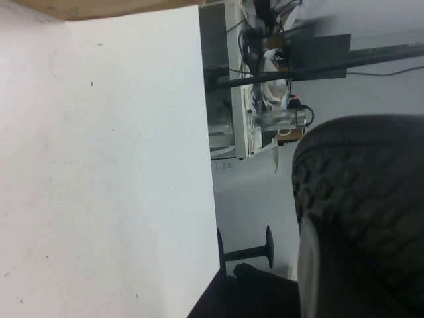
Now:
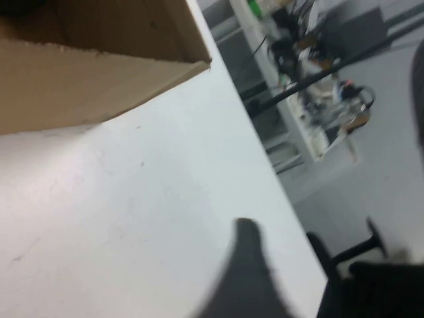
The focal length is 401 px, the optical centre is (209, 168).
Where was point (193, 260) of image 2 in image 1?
[112, 201]
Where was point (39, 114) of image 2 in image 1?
out of view
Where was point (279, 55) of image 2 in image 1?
[248, 44]
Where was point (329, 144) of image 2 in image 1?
[262, 146]
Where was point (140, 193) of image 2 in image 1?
[81, 113]
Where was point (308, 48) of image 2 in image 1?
[274, 50]
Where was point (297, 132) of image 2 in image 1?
[240, 123]
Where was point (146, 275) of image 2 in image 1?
[61, 198]
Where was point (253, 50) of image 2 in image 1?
[227, 28]
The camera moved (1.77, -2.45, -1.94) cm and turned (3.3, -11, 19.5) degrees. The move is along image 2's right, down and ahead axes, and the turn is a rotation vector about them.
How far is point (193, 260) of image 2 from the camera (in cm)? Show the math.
Match in image 1: (112, 201)
Lens distortion: small
With the camera's turn undone = (112, 201) rotated by (-3.3, 11, -19.5) degrees = (209, 240)
Disparity in y = 240 - 260 = -20 px
Pixels from centre = 240 - 168 = 72 px
Depth = (focal length * move down - pixels from centre * move ahead) / disparity = (401 * (-2.45) - 72 * (-1.94)) / (-20) = (-982.45 - (-139.68)) / (-20) = -842.77 / (-20) = 42.1 cm
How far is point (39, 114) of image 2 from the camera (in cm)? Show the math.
Match in image 1: out of view, so can't triangulate
Depth ~ 27.1 cm
